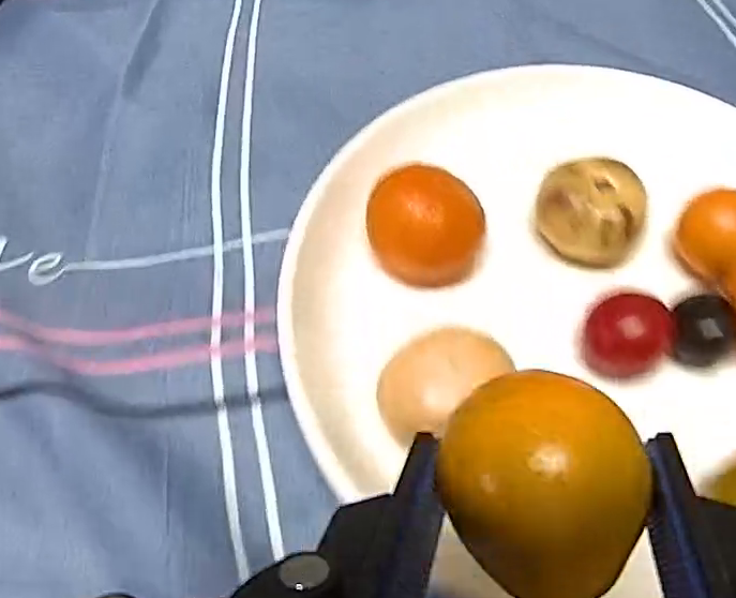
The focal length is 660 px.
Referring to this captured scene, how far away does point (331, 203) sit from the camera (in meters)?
0.240

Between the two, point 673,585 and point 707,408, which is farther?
point 707,408

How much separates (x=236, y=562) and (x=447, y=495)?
4.56 inches

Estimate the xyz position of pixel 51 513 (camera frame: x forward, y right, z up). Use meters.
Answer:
(0.204, -0.115, -0.073)

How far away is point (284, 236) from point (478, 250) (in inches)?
3.20

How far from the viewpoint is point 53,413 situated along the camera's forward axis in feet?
0.714

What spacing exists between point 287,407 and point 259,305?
1.73 inches

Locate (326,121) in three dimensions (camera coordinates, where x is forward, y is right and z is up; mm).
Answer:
(314, -23, 85)

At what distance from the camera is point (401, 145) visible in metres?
0.264

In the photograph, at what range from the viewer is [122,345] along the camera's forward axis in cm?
24.4

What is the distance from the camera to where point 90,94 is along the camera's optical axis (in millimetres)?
323

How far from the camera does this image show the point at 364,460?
193 mm

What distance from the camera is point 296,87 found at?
33.1 centimetres

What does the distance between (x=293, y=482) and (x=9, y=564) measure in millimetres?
111

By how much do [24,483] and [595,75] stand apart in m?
0.296

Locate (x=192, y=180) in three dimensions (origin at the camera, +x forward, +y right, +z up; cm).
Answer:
(29.0, -8.2, 5.2)

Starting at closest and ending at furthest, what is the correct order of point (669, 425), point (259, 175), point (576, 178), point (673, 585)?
point (673, 585)
point (669, 425)
point (576, 178)
point (259, 175)

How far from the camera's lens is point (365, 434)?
20.3 cm

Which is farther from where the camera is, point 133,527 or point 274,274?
point 274,274

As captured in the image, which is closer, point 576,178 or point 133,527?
point 133,527

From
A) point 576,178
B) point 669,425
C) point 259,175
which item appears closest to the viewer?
point 669,425

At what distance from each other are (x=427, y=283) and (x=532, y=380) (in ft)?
0.453

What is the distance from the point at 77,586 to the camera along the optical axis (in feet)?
0.626
